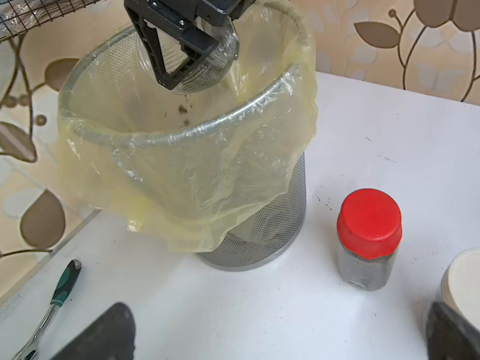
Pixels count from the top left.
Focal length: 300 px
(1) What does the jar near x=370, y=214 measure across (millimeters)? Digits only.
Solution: 63
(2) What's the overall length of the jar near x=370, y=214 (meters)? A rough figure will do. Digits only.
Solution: 0.12
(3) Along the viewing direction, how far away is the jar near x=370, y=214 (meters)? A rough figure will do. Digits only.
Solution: 0.32
